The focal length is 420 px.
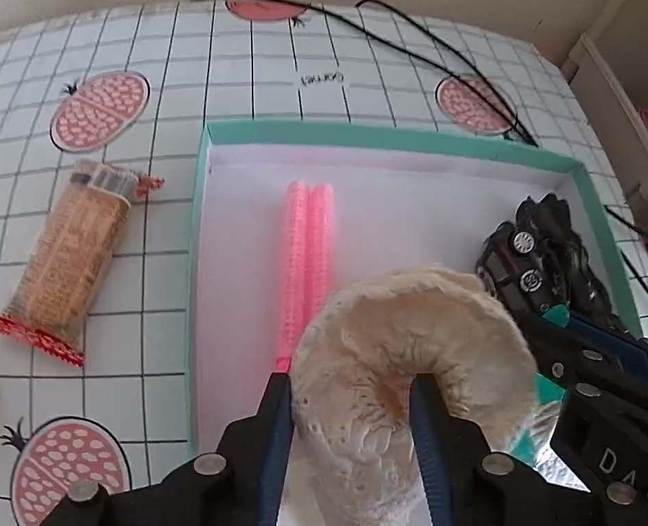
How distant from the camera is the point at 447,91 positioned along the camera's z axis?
27.2 centimetres

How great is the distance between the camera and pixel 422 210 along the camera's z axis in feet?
0.719

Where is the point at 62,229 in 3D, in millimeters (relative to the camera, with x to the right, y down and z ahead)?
(-117, -16, 163)

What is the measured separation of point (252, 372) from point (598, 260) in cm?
20.6

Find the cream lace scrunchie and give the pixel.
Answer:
(412, 348)

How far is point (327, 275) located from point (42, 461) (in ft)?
0.519

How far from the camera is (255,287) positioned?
0.188m

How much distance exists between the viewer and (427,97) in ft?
0.870

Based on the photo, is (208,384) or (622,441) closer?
(622,441)

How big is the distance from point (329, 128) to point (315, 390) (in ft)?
0.456

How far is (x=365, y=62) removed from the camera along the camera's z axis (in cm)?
27.0

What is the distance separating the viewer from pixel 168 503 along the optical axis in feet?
0.213

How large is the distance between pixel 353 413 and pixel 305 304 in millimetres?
71

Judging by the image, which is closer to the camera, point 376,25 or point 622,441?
point 622,441

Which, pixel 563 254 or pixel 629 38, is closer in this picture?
pixel 563 254

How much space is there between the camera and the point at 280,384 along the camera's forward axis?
0.113m

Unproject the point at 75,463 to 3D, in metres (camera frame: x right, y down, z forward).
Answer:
(-0.109, 0.085, 0.145)

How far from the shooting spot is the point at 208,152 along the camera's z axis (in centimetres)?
20.2
